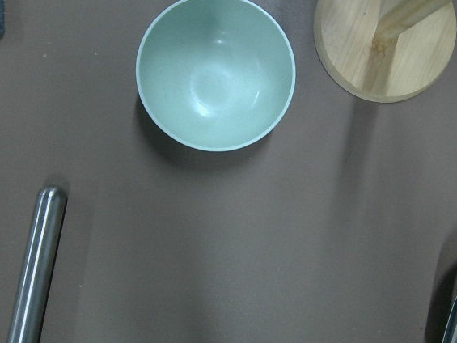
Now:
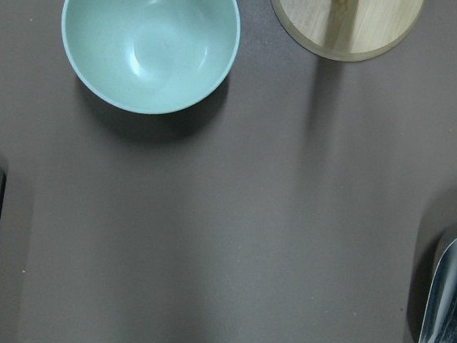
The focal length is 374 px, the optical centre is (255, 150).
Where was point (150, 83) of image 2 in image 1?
[205, 118]
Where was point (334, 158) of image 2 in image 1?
[366, 190]
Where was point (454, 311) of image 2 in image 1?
out of view
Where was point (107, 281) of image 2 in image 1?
[157, 297]
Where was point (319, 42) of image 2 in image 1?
[358, 85]
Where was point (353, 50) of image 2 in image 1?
[388, 94]
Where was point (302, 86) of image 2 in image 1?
[340, 123]
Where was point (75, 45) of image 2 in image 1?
[146, 86]
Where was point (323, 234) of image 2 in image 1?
[353, 258]
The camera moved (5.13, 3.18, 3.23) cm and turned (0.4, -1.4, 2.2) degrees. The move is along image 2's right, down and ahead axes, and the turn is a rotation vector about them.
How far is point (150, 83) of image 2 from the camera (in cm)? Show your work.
Match in image 1: (205, 118)
Lens distortion: small
With the camera's turn undone = (205, 118) rotated by (-0.4, 1.4, -2.2) degrees = (213, 122)
Shift in x = 213 − 150 = 63 px
Pixels from centre = 213 − 255 = -42 px
Depth = (focal length × move right − pixels from centre × move ahead) ÷ shift = (374 × 5.13 − (-42) × 3.23) ÷ 63 = (1918.62 − (-135.66)) ÷ 63 = 2054.28 ÷ 63 = 32.6 cm
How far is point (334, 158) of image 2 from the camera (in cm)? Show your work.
Match in image 1: (366, 190)
Lens distortion: small
With the camera's turn undone = (366, 190) rotated by (-0.4, 1.4, -2.2) degrees = (378, 188)
Shift in x = 378 − 334 = 44 px
Pixels from centre = 378 − 255 = 123 px
Depth = (focal length × move right − pixels from centre × move ahead) ÷ shift = (374 × 5.13 − 123 × 3.23) ÷ 44 = (1918.62 − 397.29) ÷ 44 = 1521.33 ÷ 44 = 34.6 cm
